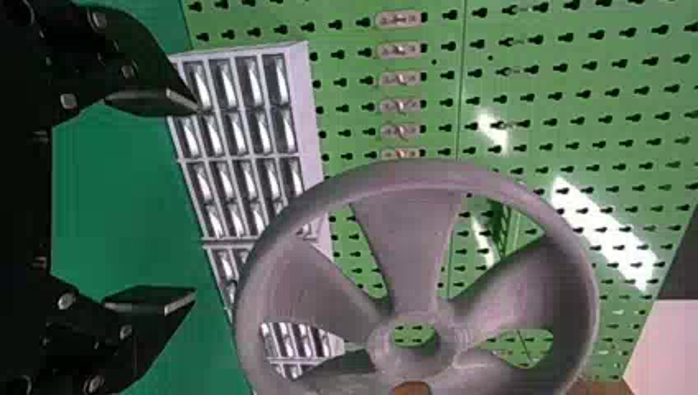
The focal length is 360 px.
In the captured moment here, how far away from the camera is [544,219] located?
0.794 ft

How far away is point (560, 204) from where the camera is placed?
2.468 ft

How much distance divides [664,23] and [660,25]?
0.047 feet

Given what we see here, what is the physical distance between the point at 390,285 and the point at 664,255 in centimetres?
85.8

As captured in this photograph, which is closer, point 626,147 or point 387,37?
point 387,37

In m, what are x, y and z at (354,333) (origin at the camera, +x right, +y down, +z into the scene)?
(0.006, 0.106, 0.282)

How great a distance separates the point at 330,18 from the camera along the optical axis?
620 millimetres

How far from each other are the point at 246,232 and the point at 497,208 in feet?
1.703

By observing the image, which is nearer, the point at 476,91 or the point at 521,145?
the point at 476,91

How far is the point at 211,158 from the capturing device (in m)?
0.600

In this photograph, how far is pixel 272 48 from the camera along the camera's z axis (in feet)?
1.671

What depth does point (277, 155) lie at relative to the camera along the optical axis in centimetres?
58.5

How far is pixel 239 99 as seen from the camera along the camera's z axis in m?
0.542

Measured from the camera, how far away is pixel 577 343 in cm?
29.1

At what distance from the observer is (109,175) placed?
0.463 m

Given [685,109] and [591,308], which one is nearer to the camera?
[591,308]

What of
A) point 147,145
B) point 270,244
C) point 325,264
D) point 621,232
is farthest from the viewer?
point 621,232

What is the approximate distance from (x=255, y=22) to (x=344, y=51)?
0.167 meters

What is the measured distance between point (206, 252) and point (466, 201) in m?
0.547

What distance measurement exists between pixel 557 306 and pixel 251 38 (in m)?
0.629

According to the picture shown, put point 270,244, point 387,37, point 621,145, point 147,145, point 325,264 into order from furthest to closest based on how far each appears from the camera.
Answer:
point 621,145 → point 387,37 → point 147,145 → point 325,264 → point 270,244

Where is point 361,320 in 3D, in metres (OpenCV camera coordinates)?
(0.011, 0.094, 0.278)

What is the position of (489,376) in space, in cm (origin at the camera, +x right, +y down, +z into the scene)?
(13.2, 16.4, 32.8)
